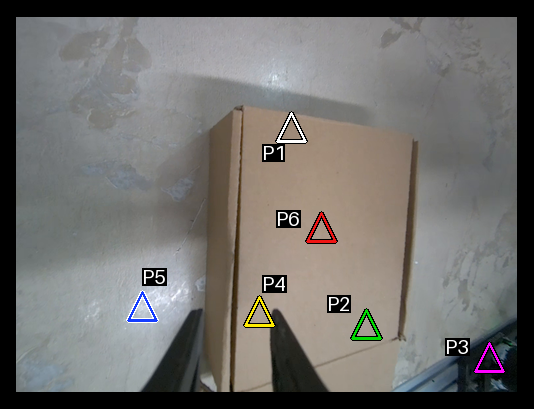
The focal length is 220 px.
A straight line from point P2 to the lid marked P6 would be 86 mm long.
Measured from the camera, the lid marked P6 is 149 mm away.
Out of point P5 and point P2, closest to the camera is point P5.
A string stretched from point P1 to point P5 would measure 147 mm.
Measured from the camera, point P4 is 131 mm away.
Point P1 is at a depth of 131 mm.
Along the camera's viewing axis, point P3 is 397 mm out.
